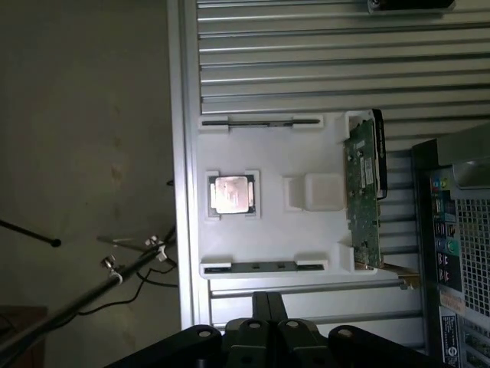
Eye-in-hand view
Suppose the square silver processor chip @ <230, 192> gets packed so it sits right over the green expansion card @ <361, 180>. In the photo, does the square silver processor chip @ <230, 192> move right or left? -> Right
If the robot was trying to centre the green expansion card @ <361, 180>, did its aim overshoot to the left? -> Yes
